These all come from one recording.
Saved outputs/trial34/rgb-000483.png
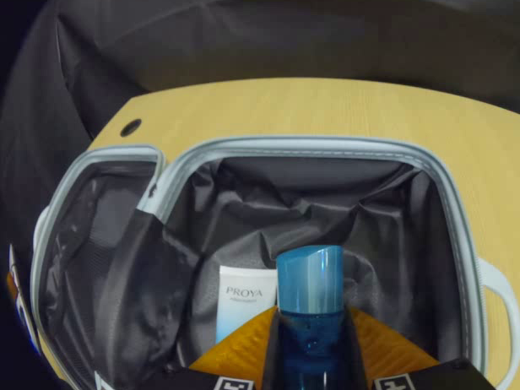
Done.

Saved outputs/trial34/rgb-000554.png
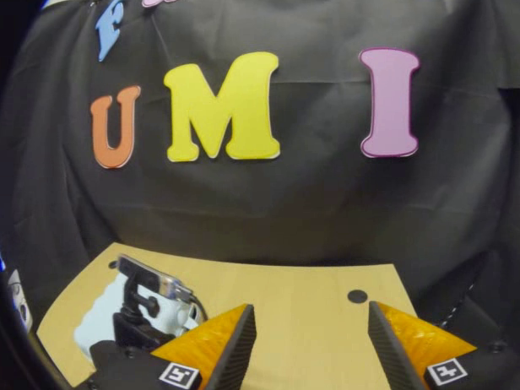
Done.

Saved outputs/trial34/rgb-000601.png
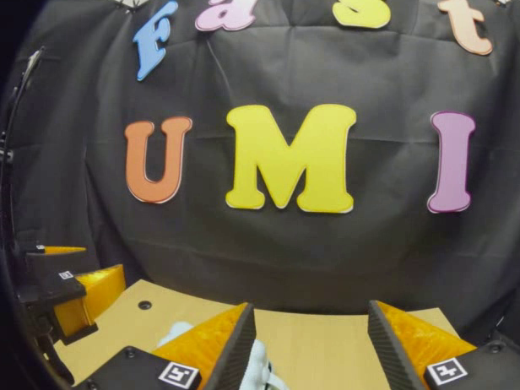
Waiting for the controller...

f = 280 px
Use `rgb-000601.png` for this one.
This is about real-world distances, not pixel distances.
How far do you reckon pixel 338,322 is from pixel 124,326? 66.7 centimetres
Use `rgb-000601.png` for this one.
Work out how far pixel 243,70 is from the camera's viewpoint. 74.1 centimetres
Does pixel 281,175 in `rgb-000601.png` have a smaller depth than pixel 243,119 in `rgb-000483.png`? no
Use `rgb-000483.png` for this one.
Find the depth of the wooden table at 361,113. 37.3 centimetres
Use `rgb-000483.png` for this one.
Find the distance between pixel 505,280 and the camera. 16.6 centimetres
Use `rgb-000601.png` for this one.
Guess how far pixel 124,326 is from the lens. 64.4 centimetres
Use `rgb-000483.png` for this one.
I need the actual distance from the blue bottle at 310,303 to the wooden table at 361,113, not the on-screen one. 35.4 centimetres
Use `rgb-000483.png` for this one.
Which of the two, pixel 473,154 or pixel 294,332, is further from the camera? pixel 473,154
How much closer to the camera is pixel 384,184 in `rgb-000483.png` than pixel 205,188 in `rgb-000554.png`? 57.1 centimetres
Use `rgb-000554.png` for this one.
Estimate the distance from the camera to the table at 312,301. 64.4 centimetres
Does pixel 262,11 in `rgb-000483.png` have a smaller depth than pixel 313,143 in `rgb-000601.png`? yes
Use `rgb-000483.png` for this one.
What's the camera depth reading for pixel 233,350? 9.2 centimetres
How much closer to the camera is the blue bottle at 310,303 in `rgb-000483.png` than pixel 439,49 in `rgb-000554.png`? 39.3 centimetres
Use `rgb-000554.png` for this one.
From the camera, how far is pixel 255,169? 72.4 centimetres
